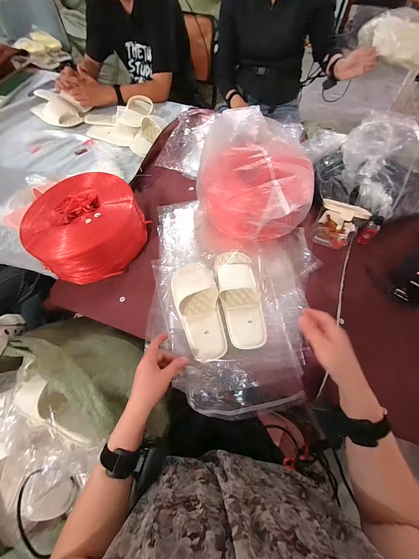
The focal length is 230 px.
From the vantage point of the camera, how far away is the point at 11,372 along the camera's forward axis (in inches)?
21.74

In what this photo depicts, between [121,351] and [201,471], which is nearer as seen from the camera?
[201,471]

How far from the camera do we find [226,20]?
2.887 feet

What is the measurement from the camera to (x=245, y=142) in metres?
0.567

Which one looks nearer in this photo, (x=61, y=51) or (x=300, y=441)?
(x=300, y=441)

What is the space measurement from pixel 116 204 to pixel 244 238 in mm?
336

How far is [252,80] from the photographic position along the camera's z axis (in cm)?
102.6

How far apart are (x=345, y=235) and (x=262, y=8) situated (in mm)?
947

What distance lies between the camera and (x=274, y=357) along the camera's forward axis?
479 millimetres

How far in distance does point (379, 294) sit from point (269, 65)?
1.073 meters

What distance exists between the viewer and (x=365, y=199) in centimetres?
61.6

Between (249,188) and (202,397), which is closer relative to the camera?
(202,397)

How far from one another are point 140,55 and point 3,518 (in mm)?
1781

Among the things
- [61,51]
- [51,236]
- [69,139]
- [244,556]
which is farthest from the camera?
[61,51]

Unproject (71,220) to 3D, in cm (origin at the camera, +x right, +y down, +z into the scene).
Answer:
(-33.3, -14.2, 54.7)

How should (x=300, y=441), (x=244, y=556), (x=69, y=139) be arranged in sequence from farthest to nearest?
(x=69, y=139), (x=300, y=441), (x=244, y=556)

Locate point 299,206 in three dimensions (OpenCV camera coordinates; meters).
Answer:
(0.208, -0.168, 0.521)

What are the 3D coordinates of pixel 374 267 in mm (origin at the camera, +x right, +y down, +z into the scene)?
(435, -32, 595)

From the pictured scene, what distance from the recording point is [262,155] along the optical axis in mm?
536

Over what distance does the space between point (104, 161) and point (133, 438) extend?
88.5cm

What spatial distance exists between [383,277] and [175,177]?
698 millimetres

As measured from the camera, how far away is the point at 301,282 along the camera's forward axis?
57.3 cm

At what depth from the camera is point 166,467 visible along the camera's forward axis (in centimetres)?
37.3
